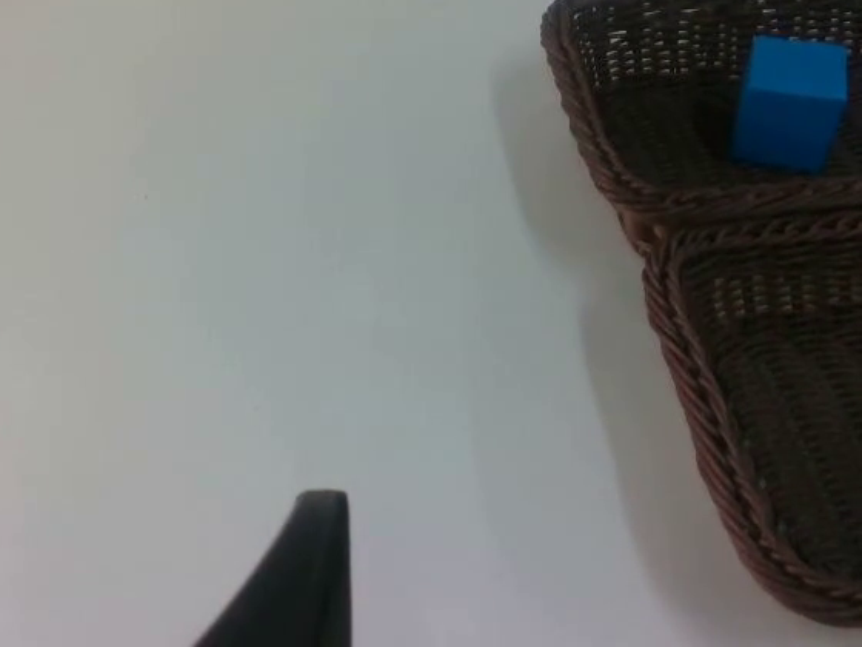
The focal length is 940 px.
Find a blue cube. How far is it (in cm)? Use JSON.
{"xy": [795, 88], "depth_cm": 50.3}
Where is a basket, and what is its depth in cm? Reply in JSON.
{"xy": [755, 304], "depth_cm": 46.6}
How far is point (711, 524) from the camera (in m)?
0.42
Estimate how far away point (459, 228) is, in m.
0.54
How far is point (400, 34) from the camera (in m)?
0.67
